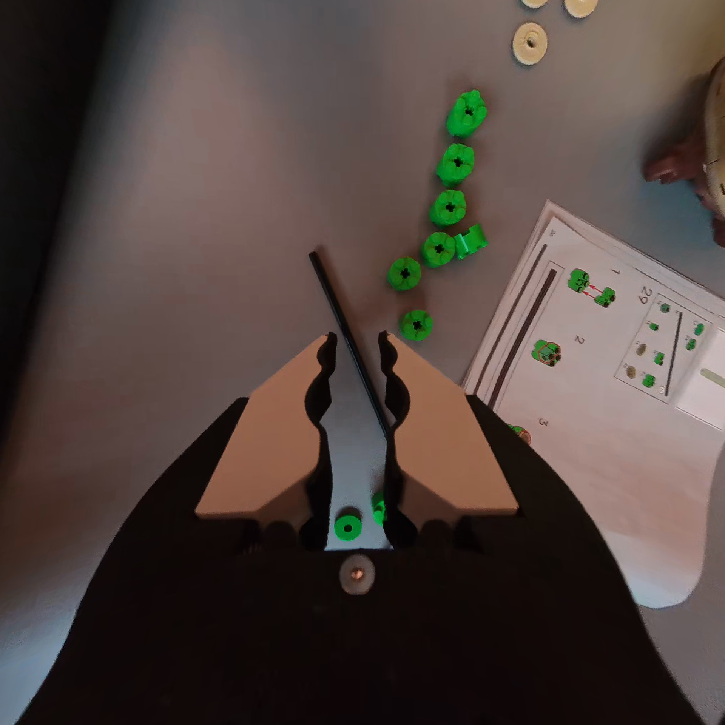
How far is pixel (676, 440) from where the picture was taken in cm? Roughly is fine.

19 cm.

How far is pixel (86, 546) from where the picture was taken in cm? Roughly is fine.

16 cm.

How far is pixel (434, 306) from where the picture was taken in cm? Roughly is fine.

17 cm.

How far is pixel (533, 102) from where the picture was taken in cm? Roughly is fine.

16 cm.

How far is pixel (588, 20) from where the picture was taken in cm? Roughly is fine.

16 cm.

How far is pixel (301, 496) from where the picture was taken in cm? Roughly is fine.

7 cm.

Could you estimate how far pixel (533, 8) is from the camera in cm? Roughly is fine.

15 cm.

